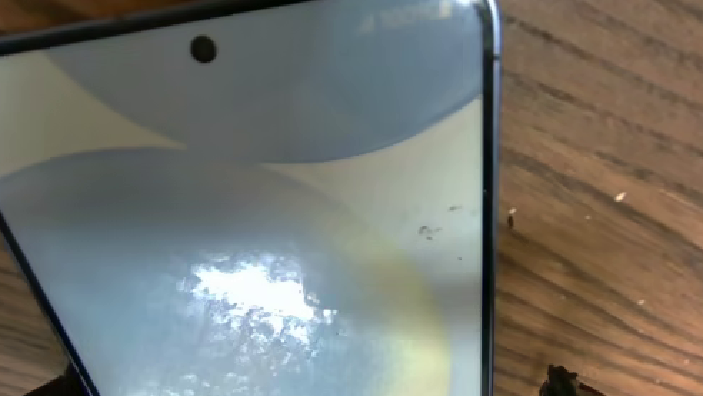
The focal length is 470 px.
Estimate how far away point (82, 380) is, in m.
0.09
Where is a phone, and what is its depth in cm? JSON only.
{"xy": [227, 152], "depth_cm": 6.8}
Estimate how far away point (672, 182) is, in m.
0.08
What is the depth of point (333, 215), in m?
0.07
